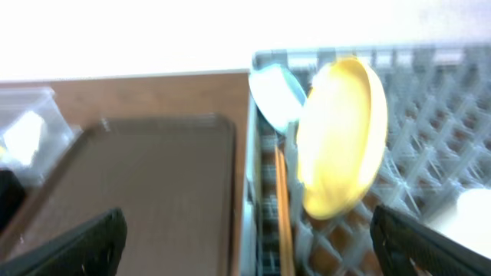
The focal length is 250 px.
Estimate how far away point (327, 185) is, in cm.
31.0
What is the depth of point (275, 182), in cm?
36.6
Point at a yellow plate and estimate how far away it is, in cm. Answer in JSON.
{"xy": [341, 134], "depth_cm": 30.1}
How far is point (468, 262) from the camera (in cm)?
5.6
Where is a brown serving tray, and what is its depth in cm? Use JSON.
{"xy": [149, 165], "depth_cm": 41.9}
